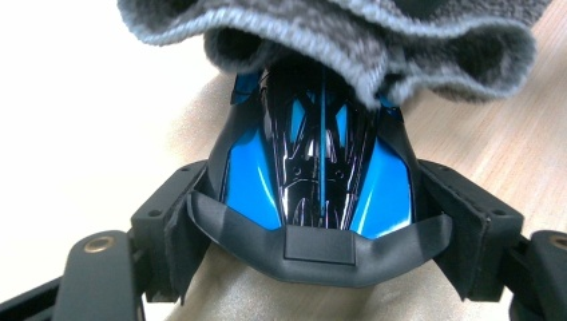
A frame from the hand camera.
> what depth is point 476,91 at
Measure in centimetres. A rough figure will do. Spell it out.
nine centimetres
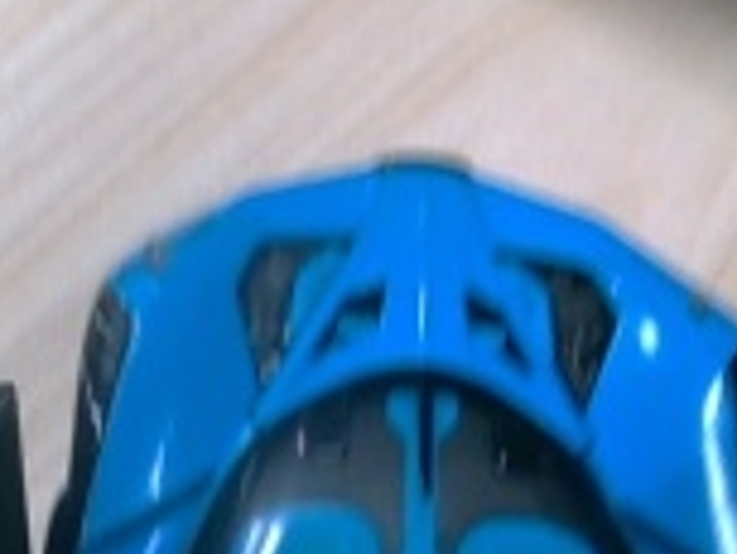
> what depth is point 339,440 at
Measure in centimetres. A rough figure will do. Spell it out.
eight centimetres
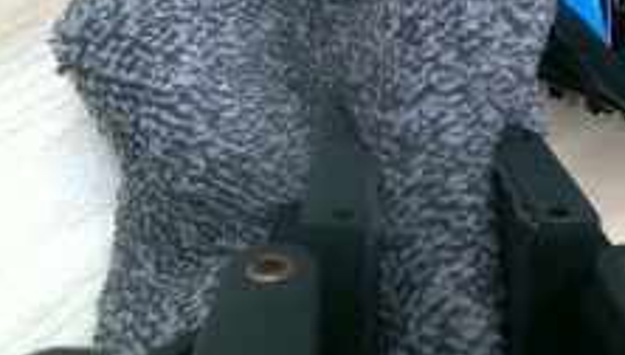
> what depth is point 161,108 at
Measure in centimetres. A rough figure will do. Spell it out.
nine centimetres
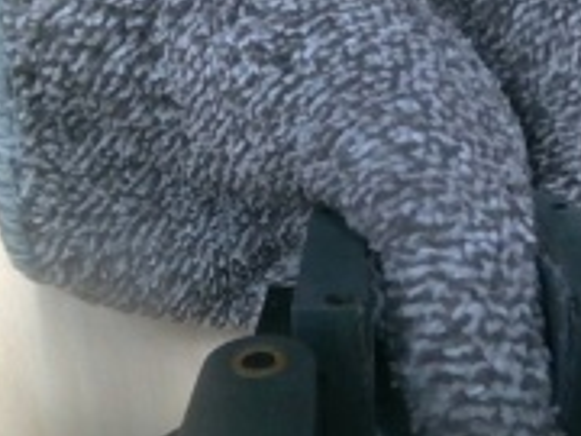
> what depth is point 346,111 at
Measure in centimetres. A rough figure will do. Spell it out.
eight centimetres
